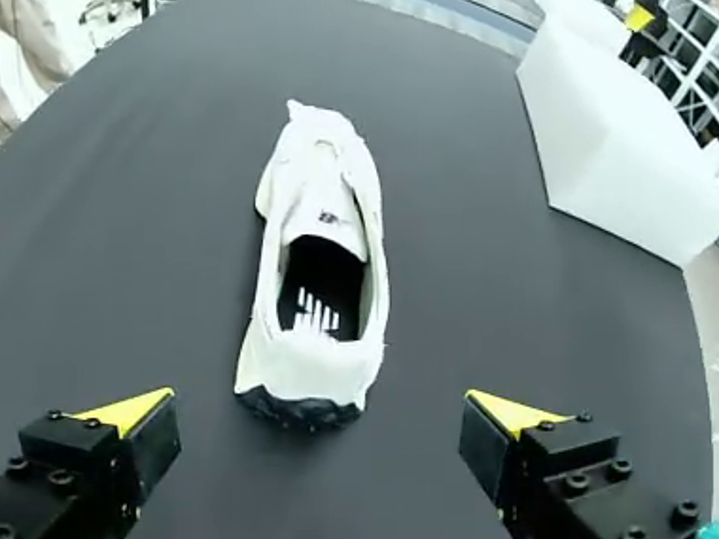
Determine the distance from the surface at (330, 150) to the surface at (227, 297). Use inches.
roughly 5.5 inches
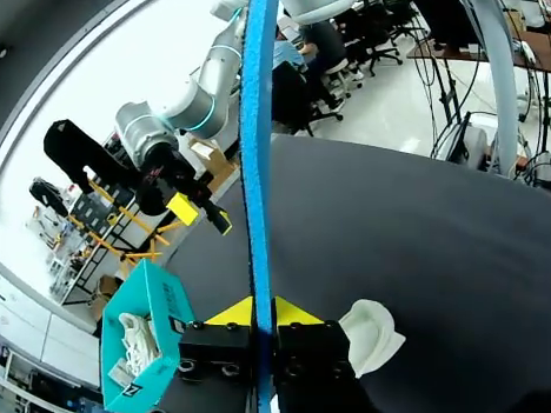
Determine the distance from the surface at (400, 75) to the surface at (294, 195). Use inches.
roughly 98.9 inches
